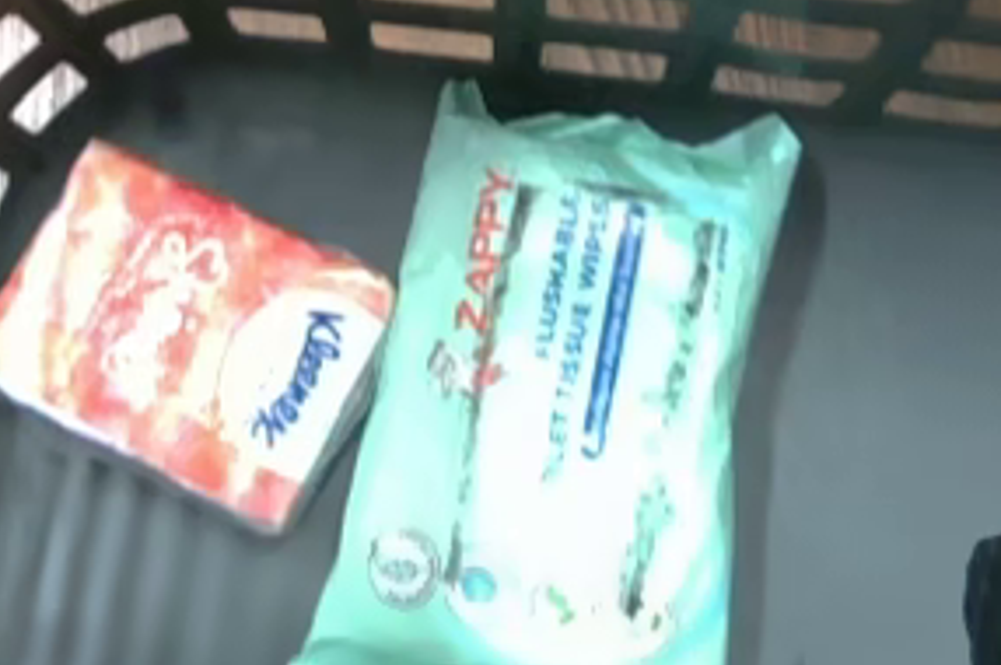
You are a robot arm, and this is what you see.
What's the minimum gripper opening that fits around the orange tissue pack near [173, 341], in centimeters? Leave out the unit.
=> 7.4
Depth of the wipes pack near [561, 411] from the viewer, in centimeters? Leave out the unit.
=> 22.3
